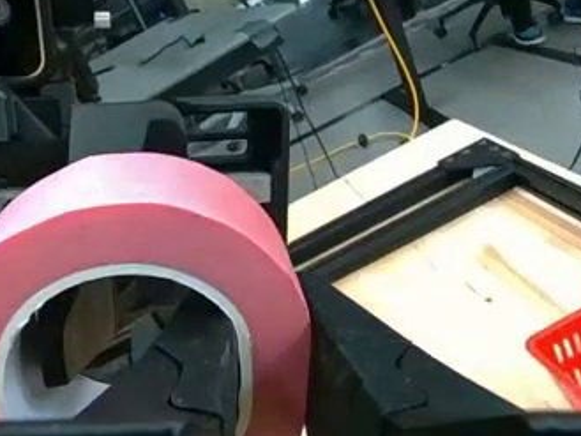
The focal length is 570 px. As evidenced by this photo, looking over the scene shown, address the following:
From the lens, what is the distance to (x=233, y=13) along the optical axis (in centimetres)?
119.1

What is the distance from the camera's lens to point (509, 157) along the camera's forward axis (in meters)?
0.62

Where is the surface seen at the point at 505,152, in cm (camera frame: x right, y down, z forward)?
(22.1, -6.9, 62.6)

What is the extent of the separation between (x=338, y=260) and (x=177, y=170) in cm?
51.1

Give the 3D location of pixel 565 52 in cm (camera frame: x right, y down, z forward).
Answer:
(110.3, -67.5, 244.5)

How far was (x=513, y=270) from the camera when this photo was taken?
20.18 inches

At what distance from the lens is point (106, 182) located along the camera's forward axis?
3.21 inches

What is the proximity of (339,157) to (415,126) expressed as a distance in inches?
13.16

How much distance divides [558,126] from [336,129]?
1.00m

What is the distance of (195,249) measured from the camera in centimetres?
8.0

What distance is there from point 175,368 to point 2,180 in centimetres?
10.9

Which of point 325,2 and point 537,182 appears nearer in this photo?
point 537,182

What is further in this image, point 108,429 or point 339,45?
point 339,45

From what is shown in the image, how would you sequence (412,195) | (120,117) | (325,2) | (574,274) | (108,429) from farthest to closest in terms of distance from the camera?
(325,2)
(412,195)
(574,274)
(120,117)
(108,429)

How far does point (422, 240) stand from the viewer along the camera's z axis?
58.9 cm

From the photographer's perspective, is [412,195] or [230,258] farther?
[412,195]

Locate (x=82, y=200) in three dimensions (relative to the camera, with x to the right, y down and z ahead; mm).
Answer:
(-29, -2, 77)

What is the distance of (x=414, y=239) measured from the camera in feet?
1.95

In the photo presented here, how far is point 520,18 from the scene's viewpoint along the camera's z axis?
263.7cm

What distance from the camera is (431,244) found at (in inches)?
22.87

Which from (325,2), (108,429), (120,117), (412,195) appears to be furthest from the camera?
(325,2)

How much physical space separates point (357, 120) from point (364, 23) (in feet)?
3.78
